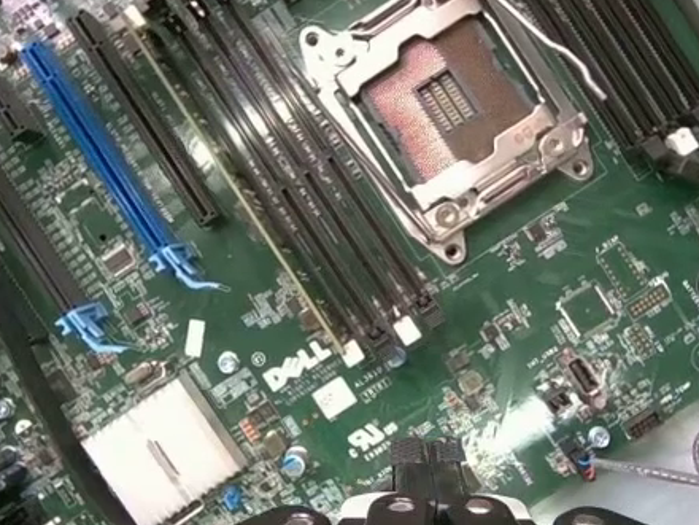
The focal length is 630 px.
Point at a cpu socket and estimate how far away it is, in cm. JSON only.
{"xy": [440, 88], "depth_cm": 23.0}
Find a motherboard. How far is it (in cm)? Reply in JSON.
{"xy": [274, 182], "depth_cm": 22.9}
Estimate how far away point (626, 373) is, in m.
0.233
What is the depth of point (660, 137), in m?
0.218
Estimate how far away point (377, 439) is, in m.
0.235
